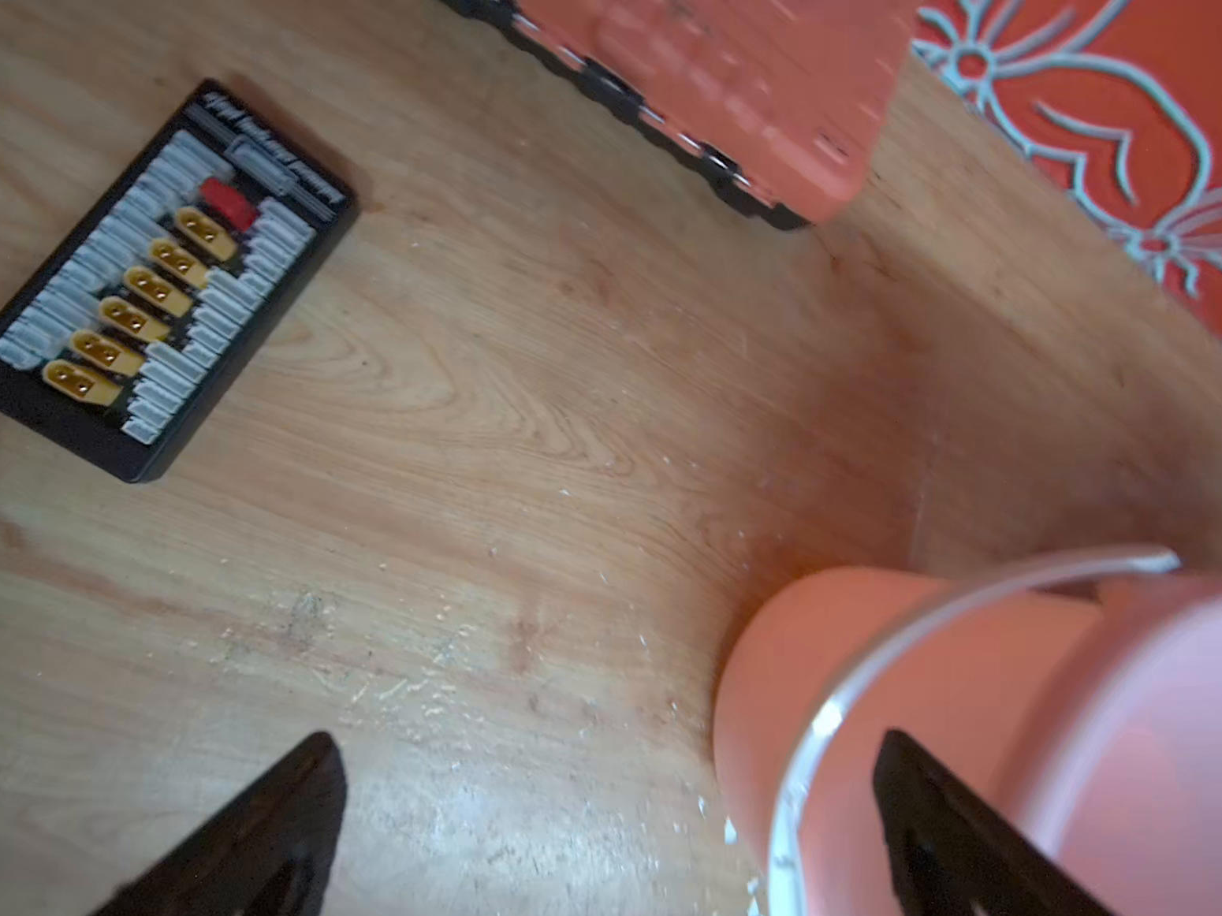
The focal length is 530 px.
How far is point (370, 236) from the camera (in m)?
0.253
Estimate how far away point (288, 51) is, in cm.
24.2
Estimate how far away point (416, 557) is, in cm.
25.9
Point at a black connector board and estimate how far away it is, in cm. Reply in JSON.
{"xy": [116, 349], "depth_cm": 20.5}
